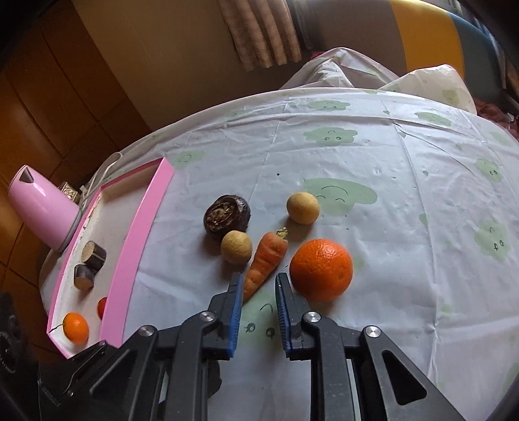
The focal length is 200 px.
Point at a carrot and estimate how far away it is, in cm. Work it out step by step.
Location: (272, 246)
Opposite edges: (253, 258), (274, 269)
Apparent span = √((274 - 253)² + (269 - 258)²) = 24 px
Actual span ≈ 1.6 cm
Distance = focal length × actual span / apparent span = 200 × 1.6 / 24 = 13.3 cm
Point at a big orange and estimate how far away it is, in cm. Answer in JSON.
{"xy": [321, 266], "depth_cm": 10.5}
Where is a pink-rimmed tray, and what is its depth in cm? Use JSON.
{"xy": [117, 218], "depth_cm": 25.9}
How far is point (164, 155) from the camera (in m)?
0.325
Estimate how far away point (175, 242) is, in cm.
19.6
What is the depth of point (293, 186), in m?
0.190
